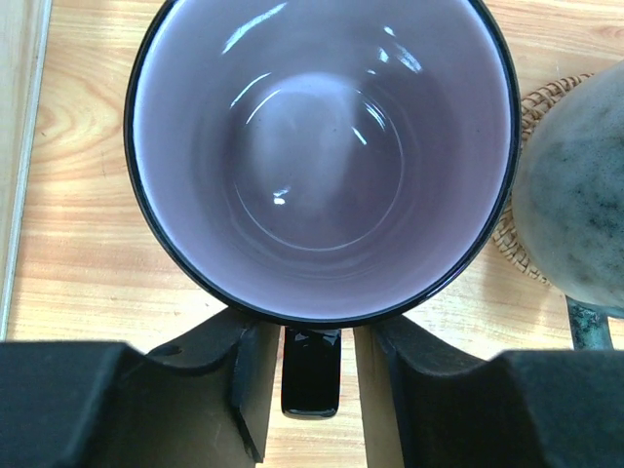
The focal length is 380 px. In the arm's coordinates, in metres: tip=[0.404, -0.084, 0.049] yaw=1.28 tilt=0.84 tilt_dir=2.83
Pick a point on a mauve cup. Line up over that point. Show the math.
Mauve cup: at (322, 156)
Where the gripper would land: (316, 284)
Gap right in the picture ≈ 0.001 m
Gap up in the picture ≈ 0.048 m
Picture right, in the arm's axes = (cos(yaw), sin(yaw)) = (cos(1.28), sin(1.28)) = (0.287, 0.958)
Picture up, in the arm's axes = (-sin(yaw), cos(yaw)) = (-0.958, 0.287)
Move = gap right · picture right + gap up · picture up = 0.001 · (0.287, 0.958) + 0.048 · (-0.958, 0.287) = (-0.046, 0.015) m
Goal = tip + move = (0.404, -0.084) + (-0.046, 0.015) = (0.358, -0.069) m
Distance to move = √((-0.046)² + 0.015²) = 0.048 m
Lined up before moving (within 0.02 m)? 0.048 ≥ 0.02, so no
